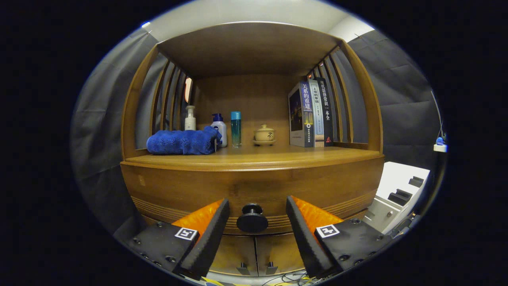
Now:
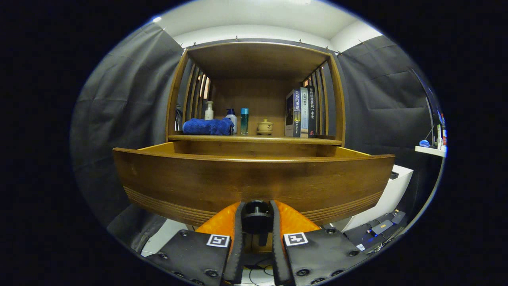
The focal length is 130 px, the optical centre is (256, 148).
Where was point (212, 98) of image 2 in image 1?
[195, 102]
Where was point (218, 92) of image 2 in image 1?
[202, 94]
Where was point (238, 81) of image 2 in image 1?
[226, 79]
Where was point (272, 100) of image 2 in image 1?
[271, 100]
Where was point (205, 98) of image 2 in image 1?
[186, 102]
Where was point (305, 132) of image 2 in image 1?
[321, 139]
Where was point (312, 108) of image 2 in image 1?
[326, 106]
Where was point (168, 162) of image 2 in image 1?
moved
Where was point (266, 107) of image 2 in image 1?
[263, 108]
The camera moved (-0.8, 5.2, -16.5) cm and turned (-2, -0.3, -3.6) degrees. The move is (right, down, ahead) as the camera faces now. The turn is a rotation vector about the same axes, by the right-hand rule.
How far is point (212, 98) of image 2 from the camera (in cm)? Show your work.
Match in image 1: (195, 102)
Lens distortion: too large to triangulate
Depth by eye ≈ 73.5 cm
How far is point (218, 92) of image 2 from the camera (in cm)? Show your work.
Match in image 1: (202, 94)
Lens distortion: too large to triangulate
Depth by eye ≈ 72.7 cm
